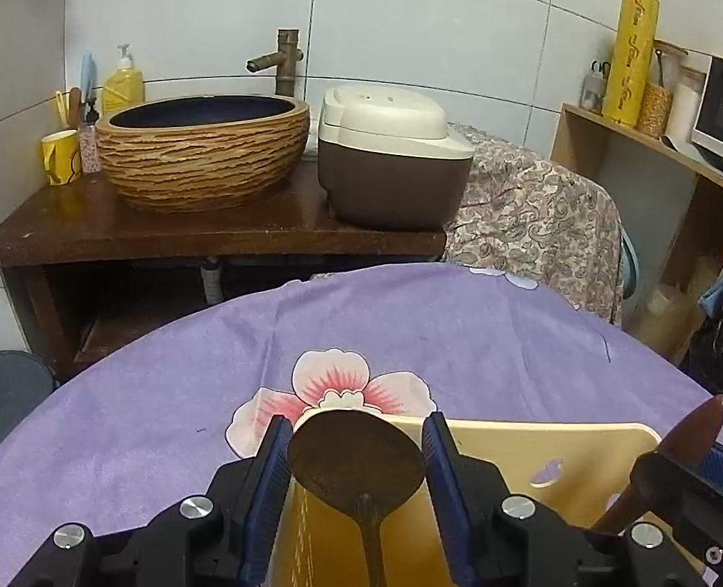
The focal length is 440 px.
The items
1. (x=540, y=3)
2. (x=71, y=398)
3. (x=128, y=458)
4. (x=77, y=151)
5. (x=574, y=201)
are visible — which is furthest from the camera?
(x=540, y=3)

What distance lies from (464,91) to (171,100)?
68.8cm

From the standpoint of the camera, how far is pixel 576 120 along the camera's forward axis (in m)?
1.05

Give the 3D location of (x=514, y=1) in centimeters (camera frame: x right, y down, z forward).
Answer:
(38.1, -73.3, 86.9)

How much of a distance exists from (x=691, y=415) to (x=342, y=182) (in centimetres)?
55.2

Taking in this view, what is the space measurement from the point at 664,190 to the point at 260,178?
3.173 feet

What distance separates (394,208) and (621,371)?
371 millimetres

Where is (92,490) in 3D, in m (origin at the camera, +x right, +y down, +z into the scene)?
(-0.187, 0.134, 0.239)

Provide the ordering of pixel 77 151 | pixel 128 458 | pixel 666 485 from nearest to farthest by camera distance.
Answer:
pixel 666 485, pixel 128 458, pixel 77 151

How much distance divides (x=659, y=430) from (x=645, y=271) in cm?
83.2

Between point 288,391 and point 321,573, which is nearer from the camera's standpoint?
point 321,573

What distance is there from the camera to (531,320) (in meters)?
0.45

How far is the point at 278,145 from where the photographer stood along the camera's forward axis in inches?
25.00

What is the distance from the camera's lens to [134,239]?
22.47 inches

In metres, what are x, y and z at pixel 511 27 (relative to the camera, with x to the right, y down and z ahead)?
(0.376, -0.672, 0.907)

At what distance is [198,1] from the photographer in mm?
763

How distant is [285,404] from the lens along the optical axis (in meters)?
0.33

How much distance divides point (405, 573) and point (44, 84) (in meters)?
1.05

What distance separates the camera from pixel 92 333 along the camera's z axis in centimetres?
77.0

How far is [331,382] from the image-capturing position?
361 mm

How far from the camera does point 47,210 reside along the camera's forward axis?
63.4cm

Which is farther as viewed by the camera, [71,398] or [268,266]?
[268,266]

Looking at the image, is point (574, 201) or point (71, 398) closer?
point (71, 398)
